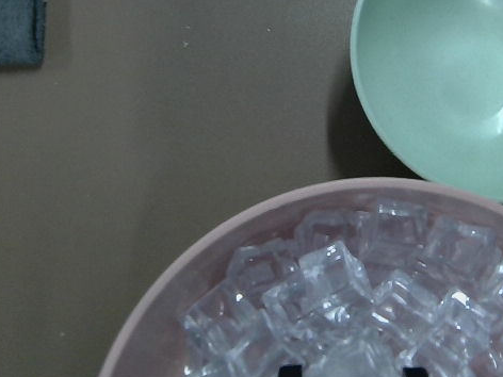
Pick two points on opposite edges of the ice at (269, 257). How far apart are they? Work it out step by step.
Physical size ≈ 2.9 cm
Edges: (236, 288), (287, 241)
Size in the image = √((287 - 236)² + (288 - 241)²) = 69 px
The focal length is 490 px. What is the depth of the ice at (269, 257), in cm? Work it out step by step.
Depth = focal length × physical size / size in the image = 490 × 2.9 / 69 = 20.6 cm
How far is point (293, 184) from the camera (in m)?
0.266
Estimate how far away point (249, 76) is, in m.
0.271
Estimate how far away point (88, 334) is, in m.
0.258
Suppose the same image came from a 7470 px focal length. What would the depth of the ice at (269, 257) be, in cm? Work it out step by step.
Depth = focal length × physical size / size in the image = 7470 × 2.9 / 69 = 314.0 cm
